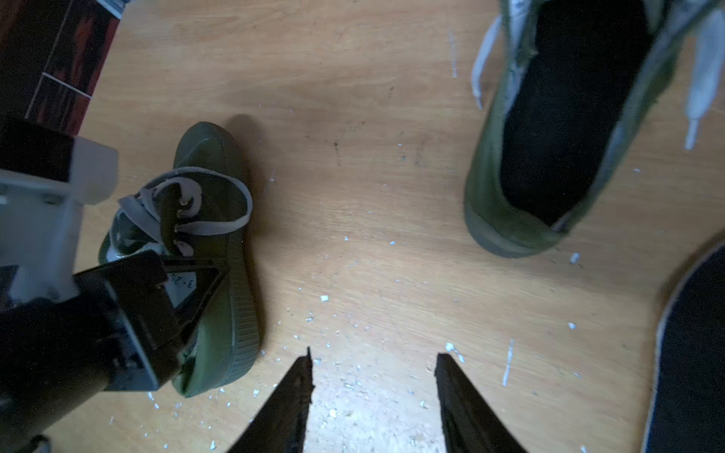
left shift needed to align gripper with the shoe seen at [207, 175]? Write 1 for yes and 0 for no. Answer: 1
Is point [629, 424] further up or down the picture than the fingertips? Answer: down
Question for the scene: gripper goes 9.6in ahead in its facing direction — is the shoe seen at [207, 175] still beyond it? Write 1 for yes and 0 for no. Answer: 0
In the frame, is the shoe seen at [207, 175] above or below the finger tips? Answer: above
